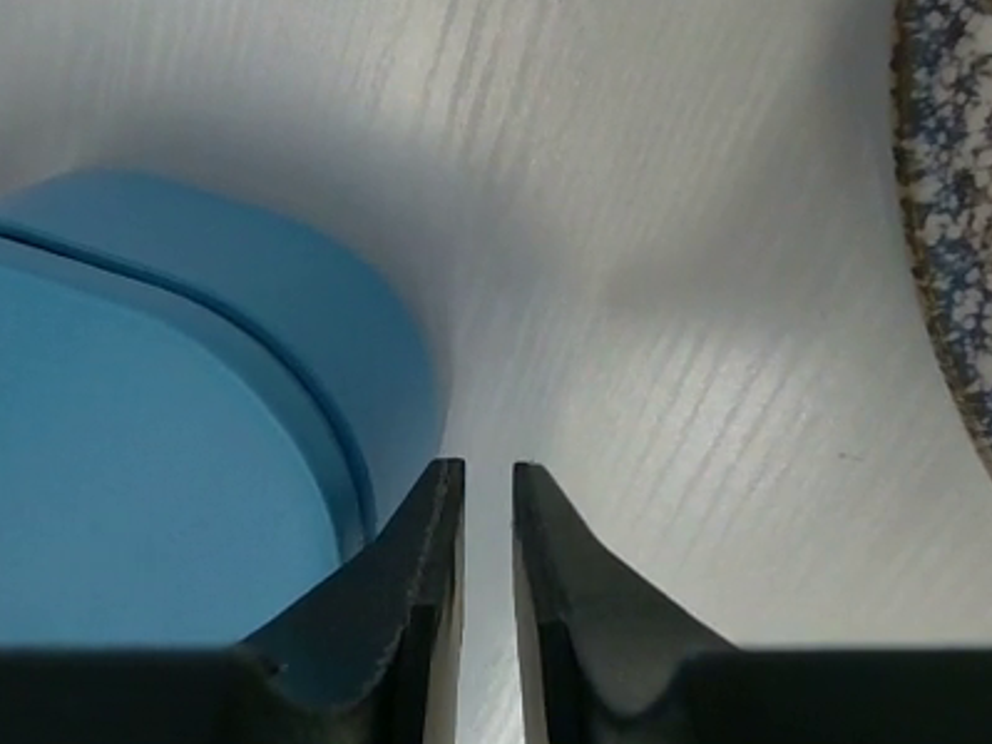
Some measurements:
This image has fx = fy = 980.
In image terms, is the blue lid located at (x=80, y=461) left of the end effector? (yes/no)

Yes.

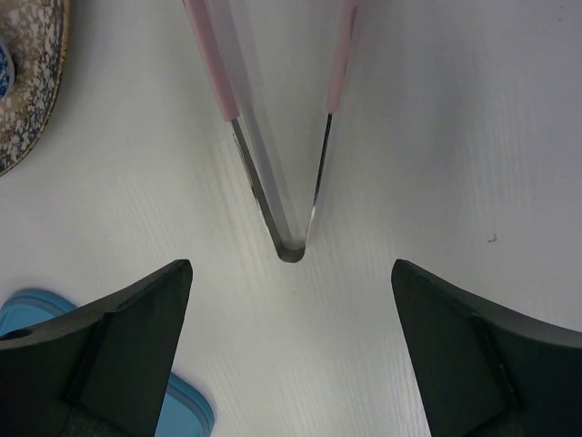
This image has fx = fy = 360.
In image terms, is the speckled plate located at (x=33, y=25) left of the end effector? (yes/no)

Yes.

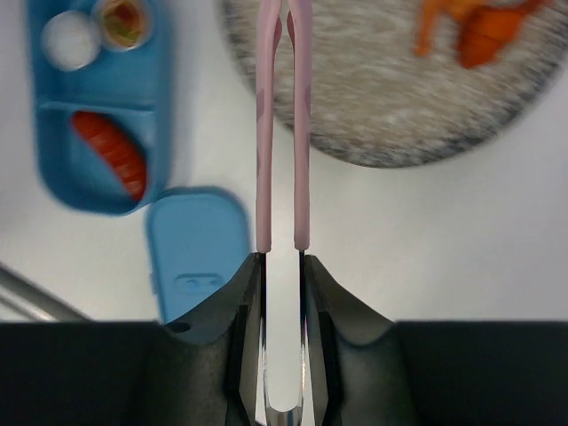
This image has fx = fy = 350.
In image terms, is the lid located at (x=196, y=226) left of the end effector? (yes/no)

Yes.

